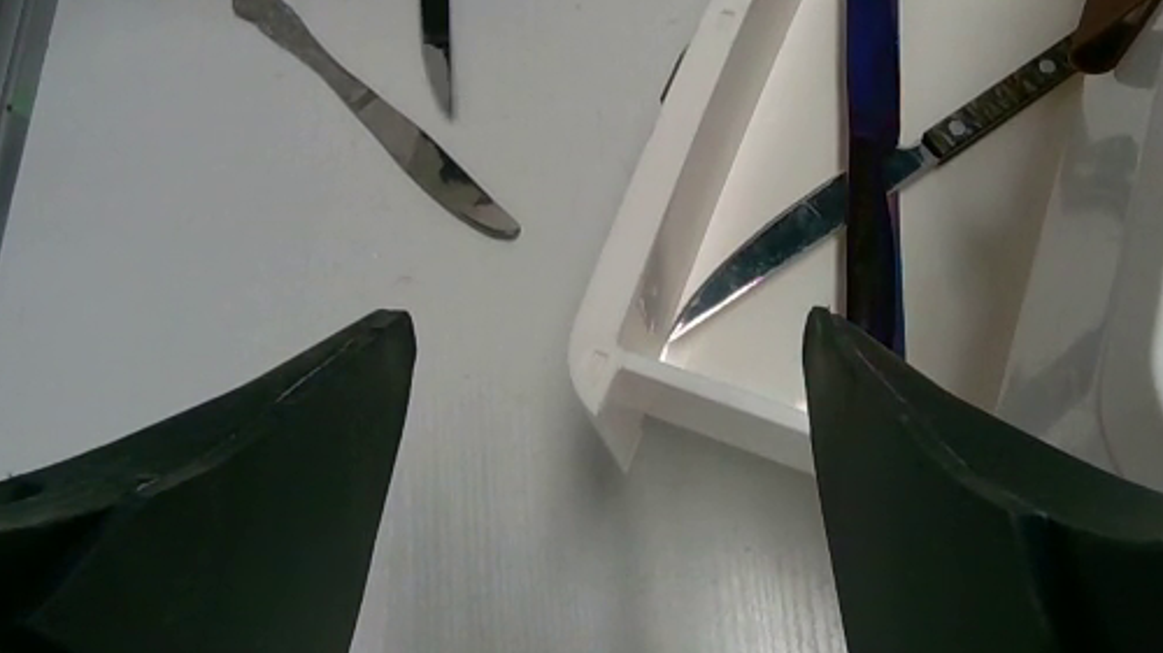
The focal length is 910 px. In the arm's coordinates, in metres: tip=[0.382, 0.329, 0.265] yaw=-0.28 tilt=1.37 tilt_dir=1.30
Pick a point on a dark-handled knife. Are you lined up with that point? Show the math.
Dark-handled knife: pixel (796, 242)
Going straight down, the gripper lands at: (647, 557)
Offset right in the image ≈ 0.055 m
Offset up in the image ≈ 0.094 m
Image right, in the arm's axes = (cos(yaw), sin(yaw)) = (cos(-0.28), sin(-0.28)) = (0.961, -0.276)
Image up, in the arm's axes = (-sin(yaw), cos(yaw)) = (0.276, 0.961)
Move = offset right × image right + offset up × image up = 0.055 × (0.961, -0.276) + 0.094 × (0.276, 0.961) = (0.079, 0.075) m
New position = tip + move = (0.382, 0.329) + (0.079, 0.075) = (0.461, 0.404) m
Distance to move = √(0.079² + 0.075²) = 0.109 m
Lined up (within 0.02 m)? 0.109 ≥ 0.02, so no
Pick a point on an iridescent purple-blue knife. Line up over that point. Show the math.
Iridescent purple-blue knife: pixel (866, 128)
Going straight down, the gripper lands at: (647, 557)
Offset right in the image ≈ 0.083 m
Offset up in the image ≈ 0.138 m
Image right, in the arm's axes = (cos(yaw), sin(yaw)) = (cos(-0.28), sin(-0.28)) = (0.961, -0.276)
Image up, in the arm's axes = (-sin(yaw), cos(yaw)) = (0.276, 0.961)
Move = offset right × image right + offset up × image up = 0.083 × (0.961, -0.276) + 0.138 × (0.276, 0.961) = (0.118, 0.110) m
New position = tip + move = (0.382, 0.329) + (0.118, 0.110) = (0.500, 0.439) m
Distance to move = √(0.118² + 0.110²) = 0.161 m
Lined up already (within 0.02 m)? 0.161 ≥ 0.02, so no
